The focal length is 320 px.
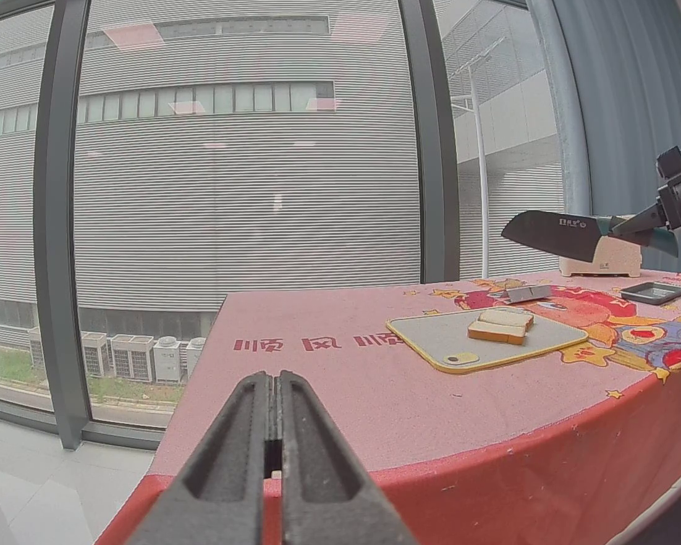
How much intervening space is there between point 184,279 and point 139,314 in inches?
9.39

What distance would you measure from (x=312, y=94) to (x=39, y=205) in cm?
110.1

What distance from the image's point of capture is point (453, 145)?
3.618ft

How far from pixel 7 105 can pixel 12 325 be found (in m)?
0.981

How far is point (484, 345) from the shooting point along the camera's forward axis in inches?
16.77

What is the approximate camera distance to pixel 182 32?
93.2 centimetres

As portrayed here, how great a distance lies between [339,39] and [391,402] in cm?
129.9

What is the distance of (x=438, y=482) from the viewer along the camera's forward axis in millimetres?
212

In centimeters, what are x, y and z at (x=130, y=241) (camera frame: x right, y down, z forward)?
(-78.1, -9.6, 104.2)

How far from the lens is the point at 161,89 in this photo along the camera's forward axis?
96.2cm

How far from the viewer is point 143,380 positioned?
3.762ft

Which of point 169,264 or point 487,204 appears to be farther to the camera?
point 487,204

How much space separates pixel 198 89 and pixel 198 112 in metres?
0.097

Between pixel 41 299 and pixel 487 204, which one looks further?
pixel 487 204

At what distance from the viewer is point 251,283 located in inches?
46.44

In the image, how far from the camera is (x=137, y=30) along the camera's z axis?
881 millimetres

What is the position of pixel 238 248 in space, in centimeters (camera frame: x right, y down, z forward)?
(-37.0, -8.4, 114.4)

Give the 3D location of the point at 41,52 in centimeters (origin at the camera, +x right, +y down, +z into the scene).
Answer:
(-120.7, -89.1, 75.2)

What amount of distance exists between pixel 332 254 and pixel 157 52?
1.070 meters

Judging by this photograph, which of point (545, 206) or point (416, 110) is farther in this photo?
point (545, 206)

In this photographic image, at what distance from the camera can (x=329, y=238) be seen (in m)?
1.218
